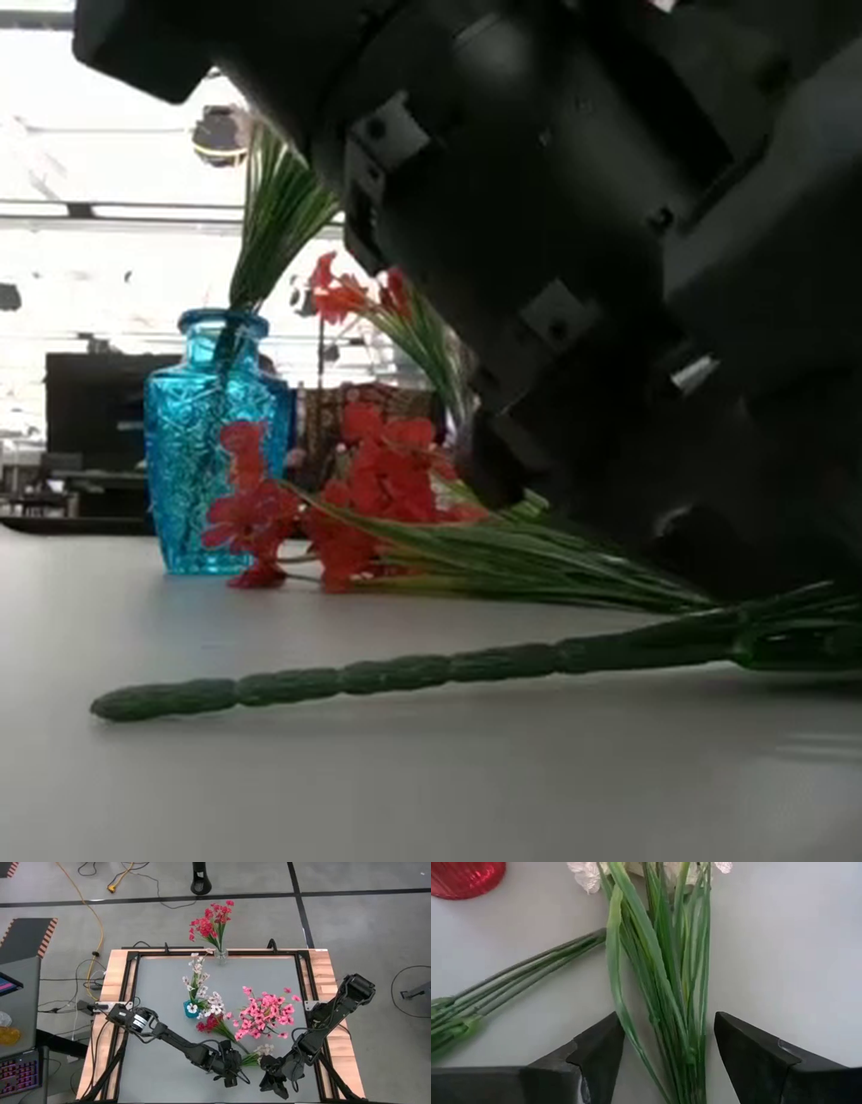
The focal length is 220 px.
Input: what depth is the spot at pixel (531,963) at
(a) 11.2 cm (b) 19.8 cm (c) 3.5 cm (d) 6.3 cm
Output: a
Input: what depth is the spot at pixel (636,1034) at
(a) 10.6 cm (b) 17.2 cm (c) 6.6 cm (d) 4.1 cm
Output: a
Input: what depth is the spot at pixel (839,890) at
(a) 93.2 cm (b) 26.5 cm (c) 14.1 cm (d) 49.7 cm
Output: c
